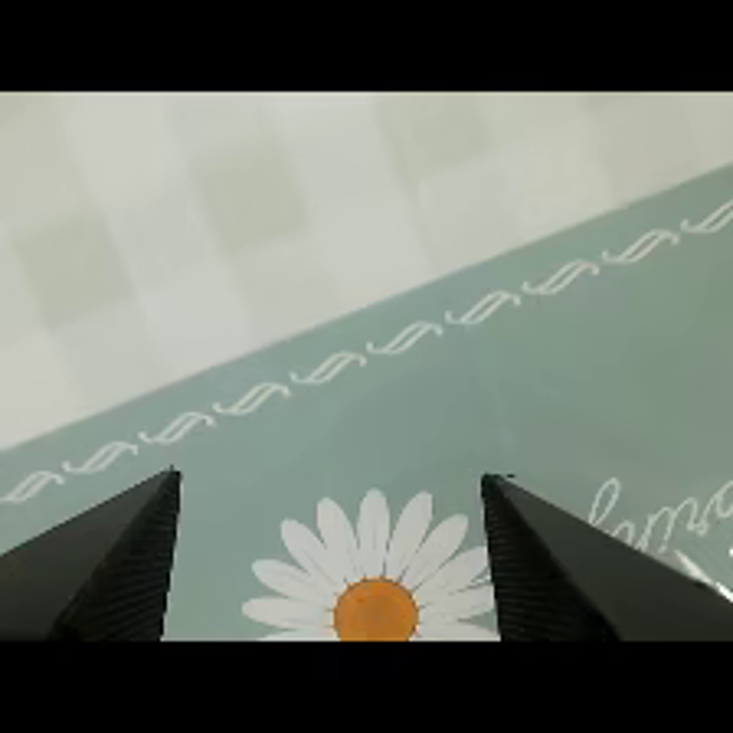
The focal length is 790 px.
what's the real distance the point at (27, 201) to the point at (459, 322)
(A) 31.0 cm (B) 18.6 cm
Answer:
B
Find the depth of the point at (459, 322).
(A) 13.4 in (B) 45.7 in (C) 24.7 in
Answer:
A
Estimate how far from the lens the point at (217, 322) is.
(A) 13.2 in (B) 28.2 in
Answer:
A
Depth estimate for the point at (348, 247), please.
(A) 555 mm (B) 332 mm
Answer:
B
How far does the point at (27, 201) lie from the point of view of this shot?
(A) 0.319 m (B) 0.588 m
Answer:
A
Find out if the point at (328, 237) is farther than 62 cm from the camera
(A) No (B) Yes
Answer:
A
